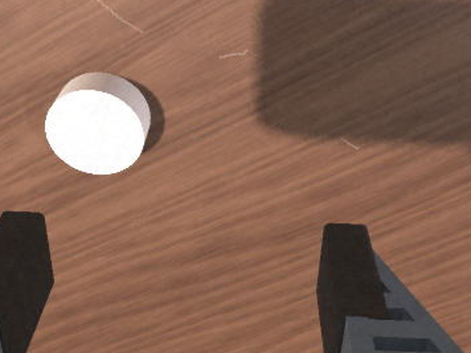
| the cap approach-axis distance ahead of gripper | 11.1 cm |
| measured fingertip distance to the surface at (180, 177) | 14.5 cm |
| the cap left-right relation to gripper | left |
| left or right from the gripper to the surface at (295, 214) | right |
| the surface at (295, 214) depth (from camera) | 26.9 cm |
